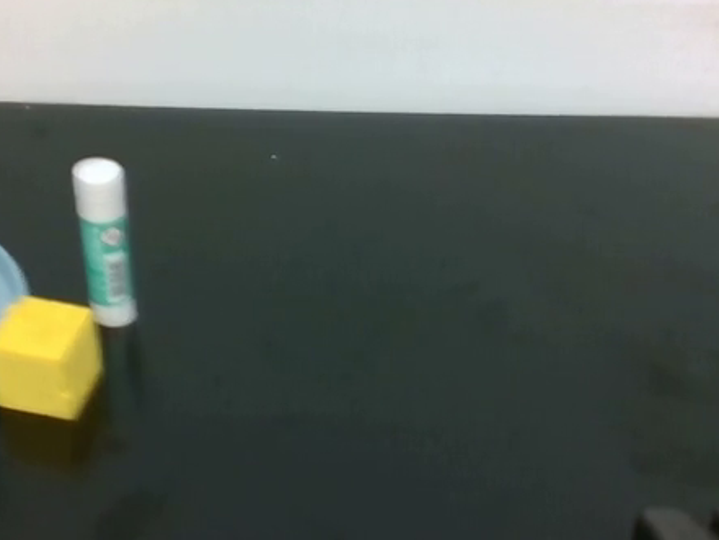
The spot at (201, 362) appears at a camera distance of 39.6 cm.
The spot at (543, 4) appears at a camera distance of 55.0 cm.
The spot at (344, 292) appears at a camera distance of 43.9 cm.
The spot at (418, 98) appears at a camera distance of 57.7 cm.
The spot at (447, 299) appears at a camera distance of 44.4 cm.
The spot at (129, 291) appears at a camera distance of 40.6 cm.
